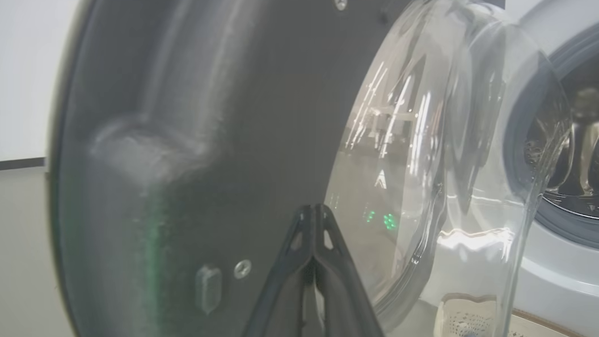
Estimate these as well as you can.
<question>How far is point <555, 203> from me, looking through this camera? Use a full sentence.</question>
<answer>The estimated depth of point <555, 203> from the camera is 40.6 cm.</answer>
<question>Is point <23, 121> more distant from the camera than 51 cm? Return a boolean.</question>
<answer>True</answer>
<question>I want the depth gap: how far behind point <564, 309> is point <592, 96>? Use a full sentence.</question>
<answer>The depth of point <592, 96> exceeds that of point <564, 309> by 8.0 cm.</answer>
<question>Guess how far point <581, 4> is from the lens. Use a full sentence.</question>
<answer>Looking through the camera, point <581, 4> is about 29.5 cm away.</answer>
